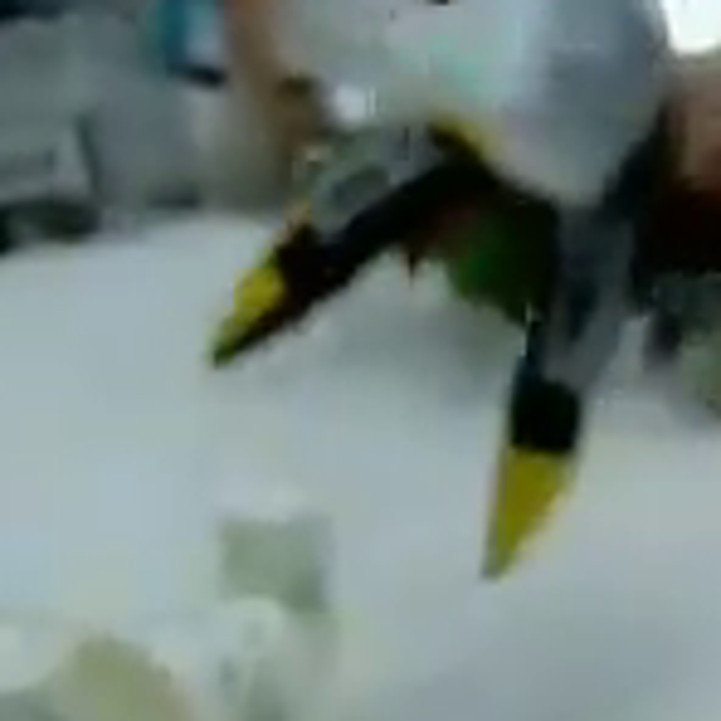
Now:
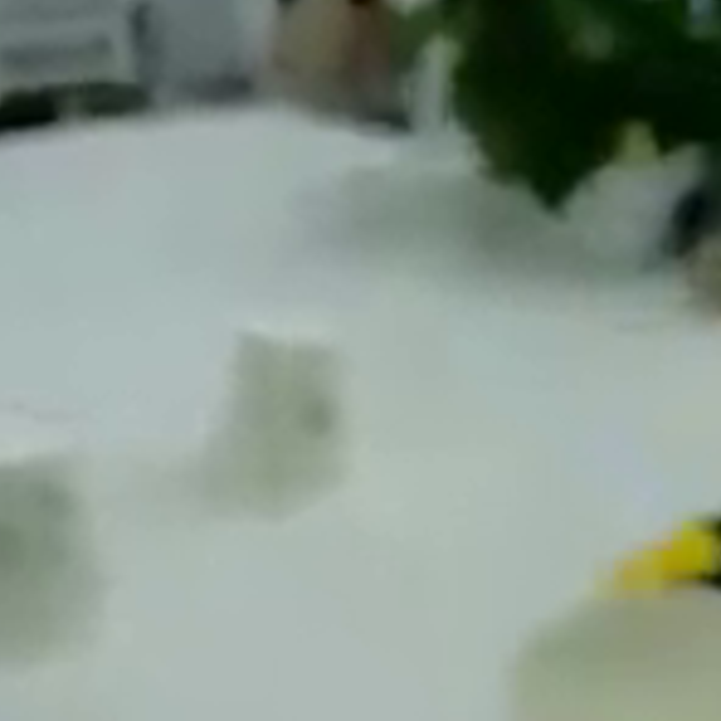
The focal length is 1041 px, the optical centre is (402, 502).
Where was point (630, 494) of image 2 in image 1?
[636, 642]
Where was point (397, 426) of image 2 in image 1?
[386, 584]
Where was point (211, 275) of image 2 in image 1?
[179, 420]
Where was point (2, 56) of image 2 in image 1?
out of view
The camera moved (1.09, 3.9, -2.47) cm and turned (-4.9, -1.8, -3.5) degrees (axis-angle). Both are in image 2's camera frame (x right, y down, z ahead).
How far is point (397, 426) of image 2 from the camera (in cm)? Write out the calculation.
Match in image 1: (386, 584)
Lens distortion: small
With the camera's turn undone = (386, 584) rotated by (4.9, 1.8, 3.5) degrees = (416, 495)
Disparity in y = 495 - 426 = 69 px
Pixels from centre = 495 - 502 = -7 px
Depth = (focal length * move down - pixels from centre * move ahead) / disparity = (1041 * 3.9 - (-7) * (-2.47)) / 69 = (4059.9 - 17.29) / 69 = 4042.61 / 69 = 58.6 cm
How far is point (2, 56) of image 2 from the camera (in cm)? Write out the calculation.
Match in image 1: out of view, so can't triangulate
Depth by eye ≈ 256.0 cm
